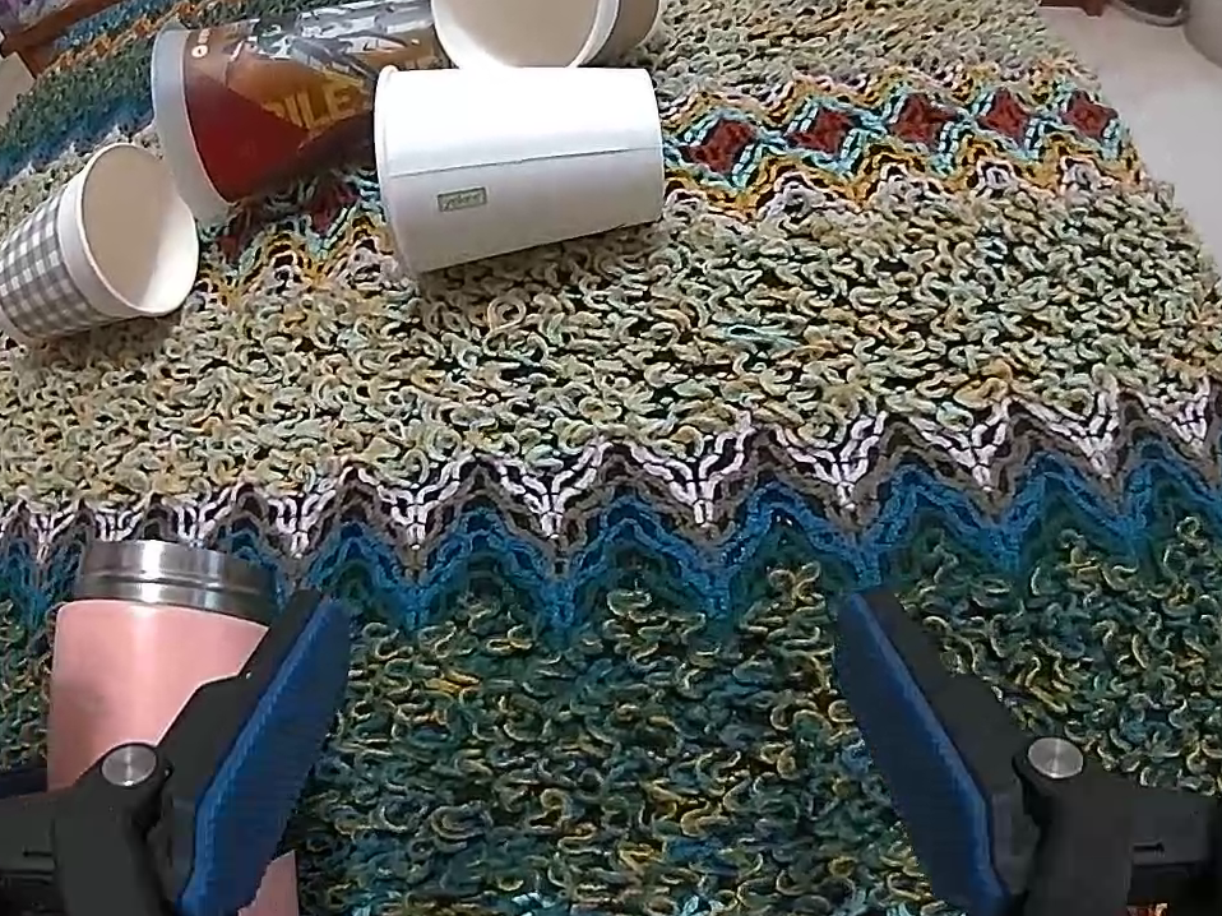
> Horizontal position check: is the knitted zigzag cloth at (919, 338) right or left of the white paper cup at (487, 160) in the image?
right
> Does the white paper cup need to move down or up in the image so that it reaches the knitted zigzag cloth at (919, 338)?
down
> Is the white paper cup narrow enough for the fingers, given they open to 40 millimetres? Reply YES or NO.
NO
